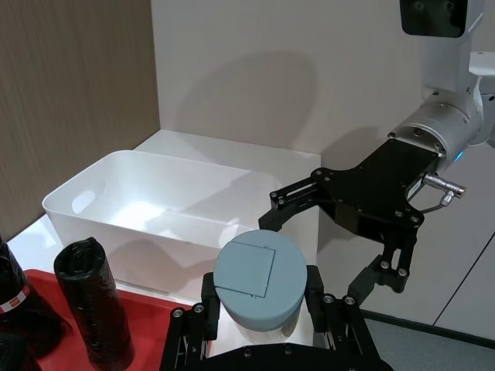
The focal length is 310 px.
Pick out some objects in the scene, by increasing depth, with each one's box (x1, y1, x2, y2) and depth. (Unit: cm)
black plastic bag roll: [54, 237, 134, 371]; 24.7 cm
black plastic bag roll: [0, 237, 63, 358]; 30.1 cm
red tray: [26, 270, 190, 371]; 34.3 cm
white plastic bin: [43, 151, 281, 299]; 55.6 cm

